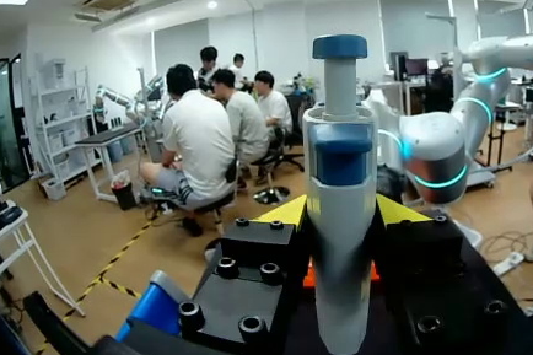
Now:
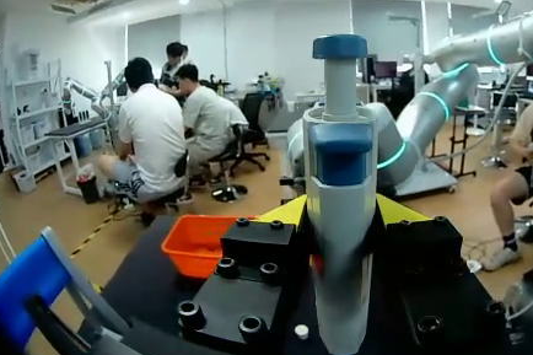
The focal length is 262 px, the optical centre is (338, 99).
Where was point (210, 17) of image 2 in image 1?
[239, 20]
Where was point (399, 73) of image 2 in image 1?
[431, 70]
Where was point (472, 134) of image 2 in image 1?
[506, 130]
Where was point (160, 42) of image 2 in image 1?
[188, 46]
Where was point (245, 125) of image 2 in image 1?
[287, 128]
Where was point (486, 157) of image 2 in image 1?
[521, 152]
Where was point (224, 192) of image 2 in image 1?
[267, 194]
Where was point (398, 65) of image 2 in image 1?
[429, 62]
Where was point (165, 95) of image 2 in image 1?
[211, 101]
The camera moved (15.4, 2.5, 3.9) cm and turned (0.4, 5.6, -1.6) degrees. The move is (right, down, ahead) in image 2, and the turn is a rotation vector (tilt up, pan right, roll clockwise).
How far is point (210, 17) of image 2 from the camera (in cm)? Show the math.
Match in image 1: (239, 20)
Lens distortion: too large to triangulate
Estimated depth ≈ 484.1 cm
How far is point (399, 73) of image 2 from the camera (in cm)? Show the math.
Match in image 1: (431, 70)
Lens distortion: small
Corrected for the turn = (431, 70) rotated by (-0.4, -5.6, 1.6) degrees = (404, 75)
Shift in x = 404 - 399 = 5 px, too small to triangulate
Estimated depth ≈ 549.7 cm
